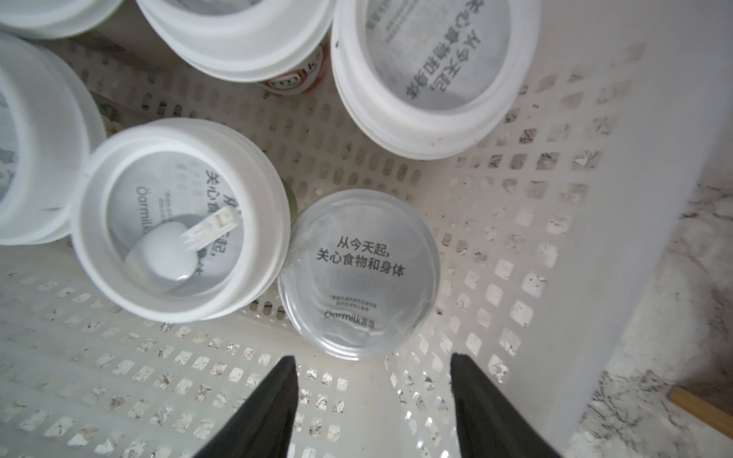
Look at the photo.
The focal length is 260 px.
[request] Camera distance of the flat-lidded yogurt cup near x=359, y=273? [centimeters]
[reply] About 10.9cm.
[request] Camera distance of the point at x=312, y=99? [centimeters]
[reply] About 16.0cm.
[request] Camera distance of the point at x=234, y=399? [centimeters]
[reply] About 13.8cm.
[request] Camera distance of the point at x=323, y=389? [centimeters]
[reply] About 15.9cm.
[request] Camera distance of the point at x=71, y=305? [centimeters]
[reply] About 15.1cm.
